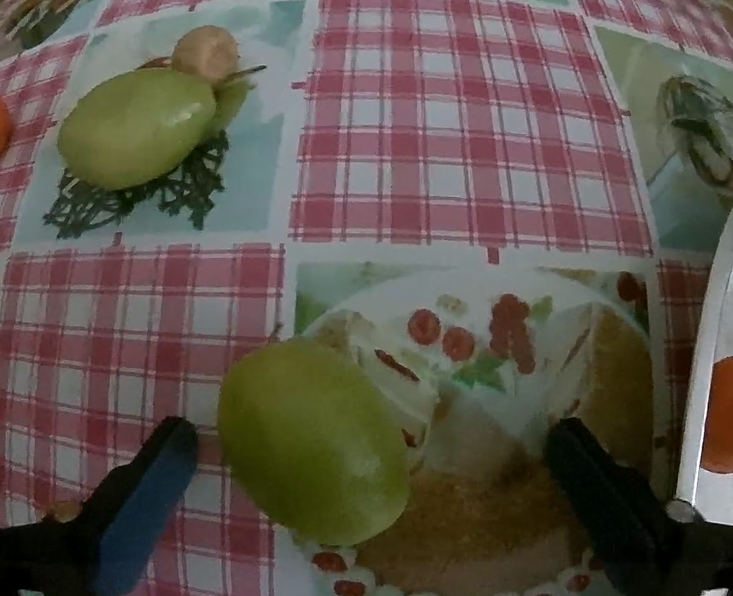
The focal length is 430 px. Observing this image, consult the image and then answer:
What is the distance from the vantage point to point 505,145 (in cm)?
13.1

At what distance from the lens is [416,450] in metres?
0.110

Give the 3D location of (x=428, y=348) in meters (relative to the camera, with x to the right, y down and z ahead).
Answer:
(0.017, 0.014, 0.117)

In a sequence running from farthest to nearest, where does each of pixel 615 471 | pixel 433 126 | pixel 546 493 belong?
pixel 433 126 → pixel 546 493 → pixel 615 471

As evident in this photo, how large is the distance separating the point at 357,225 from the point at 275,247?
0.025 m

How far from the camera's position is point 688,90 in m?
0.141

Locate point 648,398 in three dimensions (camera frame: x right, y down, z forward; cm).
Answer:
(8.9, 3.2, 11.1)

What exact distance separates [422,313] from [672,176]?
0.115 metres

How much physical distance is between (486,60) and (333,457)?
0.147 m

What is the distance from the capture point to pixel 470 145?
131 mm

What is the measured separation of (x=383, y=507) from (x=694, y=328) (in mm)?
120

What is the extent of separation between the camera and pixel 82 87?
146 millimetres

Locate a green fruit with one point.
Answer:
(316, 441)

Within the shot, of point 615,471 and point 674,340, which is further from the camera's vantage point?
point 674,340

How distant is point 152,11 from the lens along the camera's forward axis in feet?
0.508

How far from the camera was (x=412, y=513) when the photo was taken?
0.347 ft

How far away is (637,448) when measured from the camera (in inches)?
4.23

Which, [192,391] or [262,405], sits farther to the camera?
[192,391]
